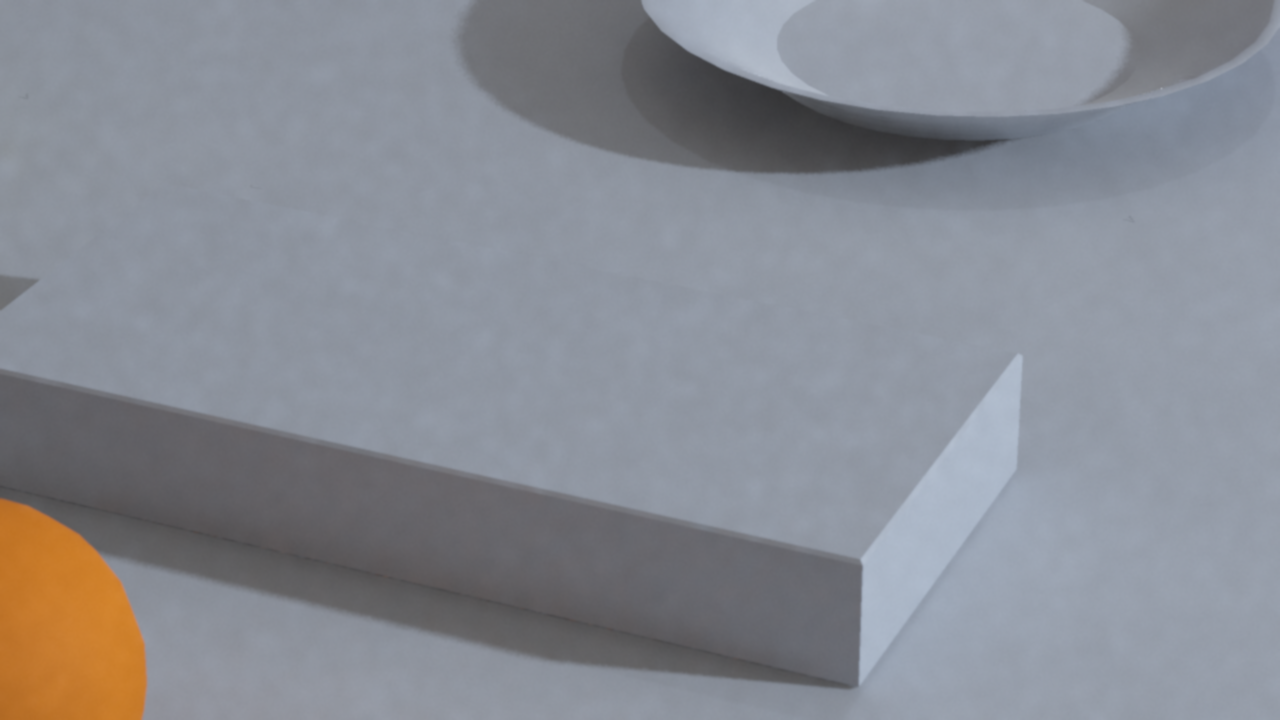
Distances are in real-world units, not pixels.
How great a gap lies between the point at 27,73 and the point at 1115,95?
0.28 m

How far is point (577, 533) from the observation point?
2.579ft

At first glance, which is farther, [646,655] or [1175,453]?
[1175,453]

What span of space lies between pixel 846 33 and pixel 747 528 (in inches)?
12.08

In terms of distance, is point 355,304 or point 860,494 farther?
point 355,304

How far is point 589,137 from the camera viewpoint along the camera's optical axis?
1003mm

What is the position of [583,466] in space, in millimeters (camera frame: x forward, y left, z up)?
(794, 11, -21)

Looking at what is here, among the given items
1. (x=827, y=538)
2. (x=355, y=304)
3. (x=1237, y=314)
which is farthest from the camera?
(x=1237, y=314)

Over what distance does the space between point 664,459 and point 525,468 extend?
0.03 meters

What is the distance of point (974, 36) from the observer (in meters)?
1.05

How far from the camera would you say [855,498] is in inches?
30.81

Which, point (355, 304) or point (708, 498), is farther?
point (355, 304)

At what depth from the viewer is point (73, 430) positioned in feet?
2.72

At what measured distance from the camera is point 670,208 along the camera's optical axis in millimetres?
967

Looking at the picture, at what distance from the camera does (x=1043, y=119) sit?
0.98m

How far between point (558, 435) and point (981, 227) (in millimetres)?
188

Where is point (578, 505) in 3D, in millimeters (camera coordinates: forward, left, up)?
(783, 12, -29)

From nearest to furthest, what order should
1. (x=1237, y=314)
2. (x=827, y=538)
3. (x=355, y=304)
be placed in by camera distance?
(x=827, y=538) → (x=355, y=304) → (x=1237, y=314)

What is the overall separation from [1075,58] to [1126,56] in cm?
1.4

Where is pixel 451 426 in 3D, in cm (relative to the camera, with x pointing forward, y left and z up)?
(80.8, 3.8, -1.4)

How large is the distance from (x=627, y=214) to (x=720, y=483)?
18.7 cm

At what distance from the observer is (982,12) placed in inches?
41.94

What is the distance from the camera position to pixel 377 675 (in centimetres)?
77.9
